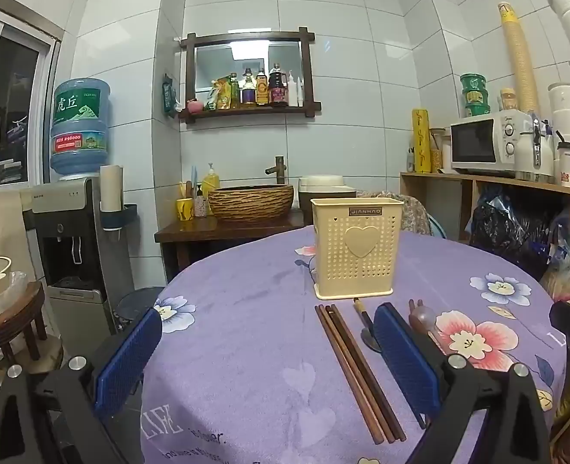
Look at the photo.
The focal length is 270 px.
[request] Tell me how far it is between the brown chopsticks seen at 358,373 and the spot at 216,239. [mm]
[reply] 834 mm
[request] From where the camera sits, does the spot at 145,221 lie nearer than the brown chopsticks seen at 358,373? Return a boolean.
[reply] false
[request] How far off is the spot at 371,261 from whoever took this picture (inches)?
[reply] 15.8 in
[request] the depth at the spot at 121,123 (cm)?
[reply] 90.4 cm
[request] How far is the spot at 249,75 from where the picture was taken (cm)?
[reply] 122.3 cm
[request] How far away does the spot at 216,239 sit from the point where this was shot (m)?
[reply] 0.994 m
